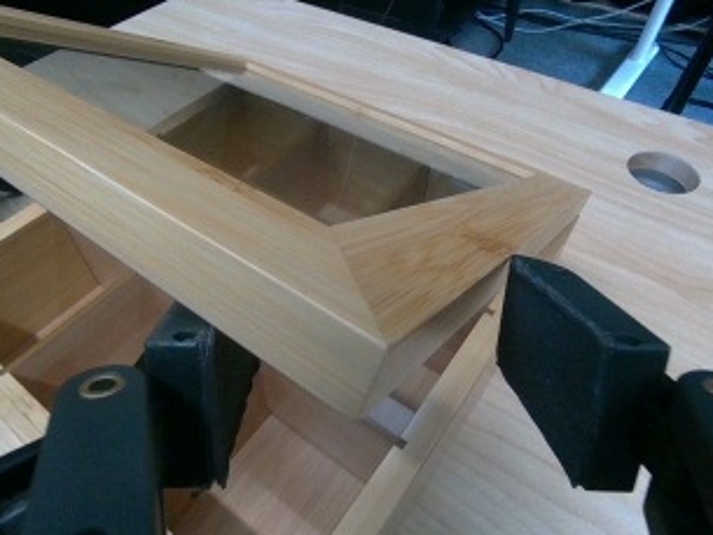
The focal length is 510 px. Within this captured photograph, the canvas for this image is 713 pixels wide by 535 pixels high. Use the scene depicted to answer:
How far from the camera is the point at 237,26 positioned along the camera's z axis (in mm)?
542

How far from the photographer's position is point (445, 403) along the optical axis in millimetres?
187

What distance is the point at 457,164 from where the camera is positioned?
0.27 m

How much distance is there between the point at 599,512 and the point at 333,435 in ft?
0.41

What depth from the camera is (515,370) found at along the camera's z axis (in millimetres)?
94

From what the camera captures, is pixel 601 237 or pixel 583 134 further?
pixel 583 134

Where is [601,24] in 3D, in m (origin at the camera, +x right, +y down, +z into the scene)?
(0.847, -0.843, 1.805)

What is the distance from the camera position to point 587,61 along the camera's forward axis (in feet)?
5.45

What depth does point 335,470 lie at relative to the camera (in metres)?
0.24

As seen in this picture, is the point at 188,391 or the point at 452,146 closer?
the point at 188,391

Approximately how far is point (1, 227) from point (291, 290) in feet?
0.79

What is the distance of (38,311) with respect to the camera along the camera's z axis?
272mm

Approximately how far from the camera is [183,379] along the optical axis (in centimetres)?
7.0

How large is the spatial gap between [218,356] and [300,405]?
16.0 cm

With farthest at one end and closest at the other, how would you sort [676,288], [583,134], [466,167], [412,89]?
[412,89], [583,134], [676,288], [466,167]

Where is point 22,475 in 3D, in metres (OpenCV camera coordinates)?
(-0.042, 0.026, 0.061)

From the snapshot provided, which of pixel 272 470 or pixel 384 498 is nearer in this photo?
pixel 384 498

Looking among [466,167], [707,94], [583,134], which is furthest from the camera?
[707,94]

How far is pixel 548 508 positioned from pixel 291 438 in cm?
12.2

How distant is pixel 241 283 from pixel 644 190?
383mm

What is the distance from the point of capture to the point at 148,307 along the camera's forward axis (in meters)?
0.24

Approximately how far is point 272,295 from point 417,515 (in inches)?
7.74

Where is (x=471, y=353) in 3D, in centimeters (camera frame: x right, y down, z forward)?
(4.4, 3.4, 20.0)
